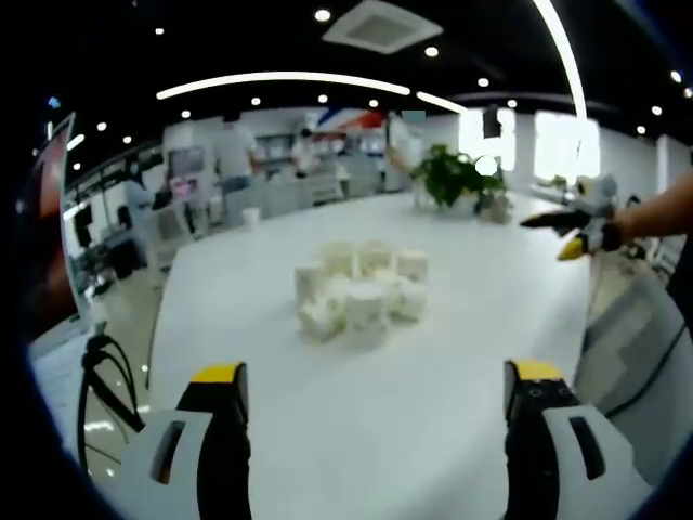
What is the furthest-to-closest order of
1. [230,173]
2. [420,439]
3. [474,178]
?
[230,173]
[474,178]
[420,439]

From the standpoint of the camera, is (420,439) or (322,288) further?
(322,288)

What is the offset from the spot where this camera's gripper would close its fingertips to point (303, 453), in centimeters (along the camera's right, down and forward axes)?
(-6.5, 14.1, 4.8)

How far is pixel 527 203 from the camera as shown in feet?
4.47

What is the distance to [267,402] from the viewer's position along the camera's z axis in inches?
8.93

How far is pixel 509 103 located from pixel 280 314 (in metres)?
5.74

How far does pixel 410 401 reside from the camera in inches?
9.14

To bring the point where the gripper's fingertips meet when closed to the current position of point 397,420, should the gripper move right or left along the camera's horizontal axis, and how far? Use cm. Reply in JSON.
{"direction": "right", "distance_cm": 3.3}

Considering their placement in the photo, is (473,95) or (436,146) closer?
(436,146)

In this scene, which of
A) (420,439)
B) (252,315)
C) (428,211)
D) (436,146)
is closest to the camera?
(420,439)

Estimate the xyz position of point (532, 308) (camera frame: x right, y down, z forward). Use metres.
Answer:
(0.311, 0.080, 0.358)

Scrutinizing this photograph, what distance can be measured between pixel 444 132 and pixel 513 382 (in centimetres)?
618.5

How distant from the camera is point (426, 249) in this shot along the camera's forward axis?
621mm

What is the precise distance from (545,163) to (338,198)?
13.998ft

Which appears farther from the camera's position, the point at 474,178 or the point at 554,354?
the point at 474,178

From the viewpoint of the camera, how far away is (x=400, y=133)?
4.792ft

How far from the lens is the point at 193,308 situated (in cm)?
39.5

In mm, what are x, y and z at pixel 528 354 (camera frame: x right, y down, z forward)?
(236, 131, 264)

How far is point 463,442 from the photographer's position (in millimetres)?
173

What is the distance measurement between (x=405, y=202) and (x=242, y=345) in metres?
1.11

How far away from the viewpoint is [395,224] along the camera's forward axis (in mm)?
836

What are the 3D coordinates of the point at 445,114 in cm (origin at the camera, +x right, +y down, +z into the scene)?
(191.7, -383.8, 468.4)

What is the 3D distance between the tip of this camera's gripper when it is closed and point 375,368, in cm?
17.6

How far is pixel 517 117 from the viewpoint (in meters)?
3.50

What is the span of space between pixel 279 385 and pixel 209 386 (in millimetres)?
214

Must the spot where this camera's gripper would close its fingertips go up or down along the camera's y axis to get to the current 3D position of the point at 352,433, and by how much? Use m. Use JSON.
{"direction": "down", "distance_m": 0.126}

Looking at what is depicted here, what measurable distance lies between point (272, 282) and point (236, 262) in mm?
209
